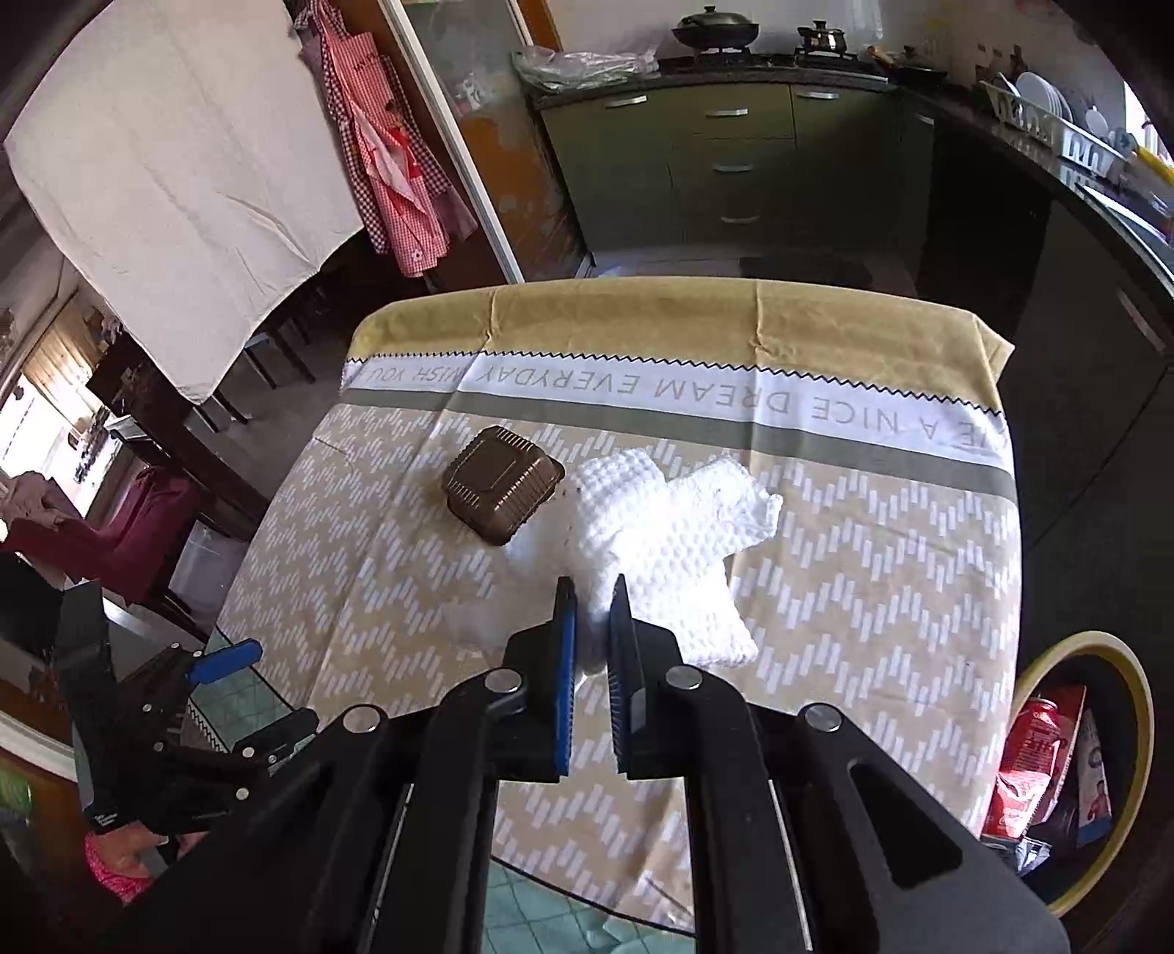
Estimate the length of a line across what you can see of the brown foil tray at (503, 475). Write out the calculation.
True size ≈ 6.6 cm
Edges: (462, 520), (533, 443)
Size in the image = √((533 - 462)² + (520 - 443)²) = 105 px
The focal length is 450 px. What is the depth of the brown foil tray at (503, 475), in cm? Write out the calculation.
Distance from the camera = focal length × true size / size in the image = 450 × 6.6 / 105 = 28.3 cm
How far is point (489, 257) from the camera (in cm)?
121.2
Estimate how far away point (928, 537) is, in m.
0.201
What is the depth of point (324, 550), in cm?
32.3
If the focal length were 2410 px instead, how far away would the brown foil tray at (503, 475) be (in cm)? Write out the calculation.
Distance from the camera = focal length × true size / size in the image = 2410 × 6.6 / 105 = 151.5 cm
